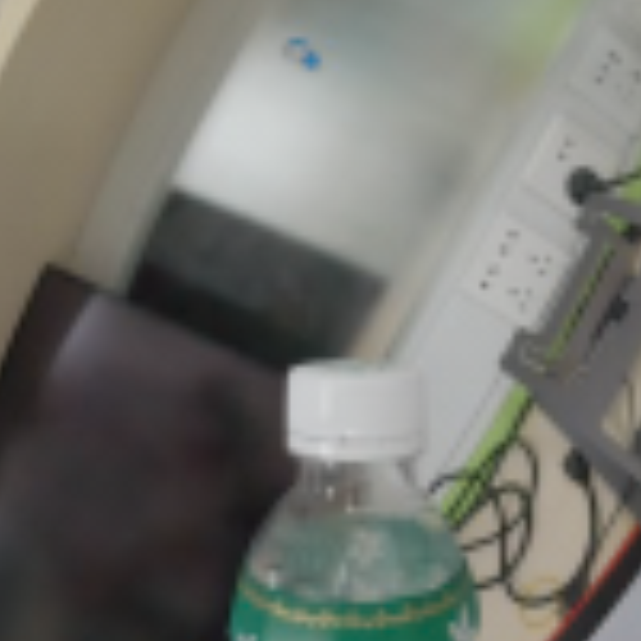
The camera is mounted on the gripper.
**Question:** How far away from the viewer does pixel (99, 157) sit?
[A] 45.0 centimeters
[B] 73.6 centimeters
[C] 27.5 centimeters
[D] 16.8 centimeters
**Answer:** A

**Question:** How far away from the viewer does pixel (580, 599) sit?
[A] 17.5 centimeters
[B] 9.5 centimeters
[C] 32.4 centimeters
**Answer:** C

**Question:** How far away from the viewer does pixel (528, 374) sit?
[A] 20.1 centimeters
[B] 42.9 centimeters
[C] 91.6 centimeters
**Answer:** B

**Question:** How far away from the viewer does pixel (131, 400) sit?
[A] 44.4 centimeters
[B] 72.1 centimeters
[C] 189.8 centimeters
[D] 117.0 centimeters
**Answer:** A

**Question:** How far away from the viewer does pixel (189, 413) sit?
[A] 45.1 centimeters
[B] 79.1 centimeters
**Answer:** A

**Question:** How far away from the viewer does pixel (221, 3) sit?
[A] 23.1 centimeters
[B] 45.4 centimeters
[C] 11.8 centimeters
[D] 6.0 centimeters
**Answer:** B

